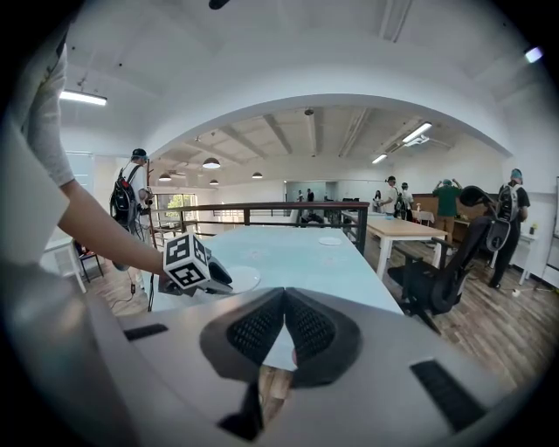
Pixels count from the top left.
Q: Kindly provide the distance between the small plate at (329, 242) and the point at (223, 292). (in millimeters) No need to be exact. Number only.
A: 655
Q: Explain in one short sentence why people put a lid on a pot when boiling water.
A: A lid traps heat so the water boils faster.
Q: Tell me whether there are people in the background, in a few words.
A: Yes, there are several.
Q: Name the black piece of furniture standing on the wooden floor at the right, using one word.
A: Chair
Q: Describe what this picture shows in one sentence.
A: A wide-angle view from a gripper shows a pale blue table with white round items on it, a hand holding another device with a patterned cube, and several people standing around a bright room with wooden floors.
